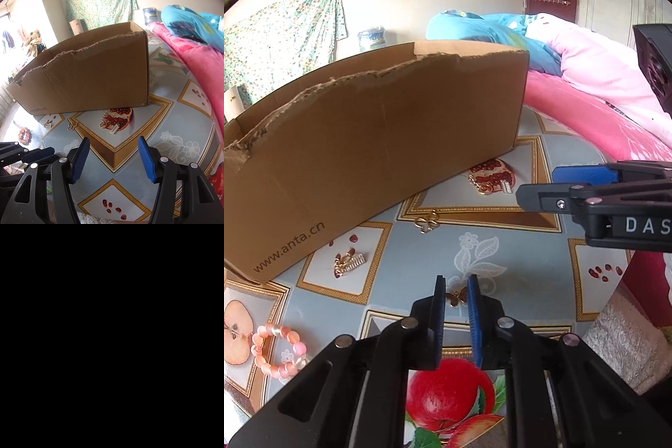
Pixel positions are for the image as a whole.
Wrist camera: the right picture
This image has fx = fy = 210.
Q1. Is the small gold butterfly charm at (457, 297) or is the gold clover charm at (427, 222) the farther one from the camera? Tell me briefly.
A1. The gold clover charm, I'd say.

Q2. What's the distance from my viewpoint to the brown cardboard box at (356, 148)? [cm] Tell me briefly.
A2. Its depth is about 11.7cm.

Q3. Guess how far the gold comb clip at (349, 263) is from the lens. [cm] Tell me briefly.
A3. Roughly 14.3cm.

Q4. How far into the scene is the silver clip at (490, 186), counting from the camera? [cm] Tell me briefly.
A4. I'd estimate 18.6cm.

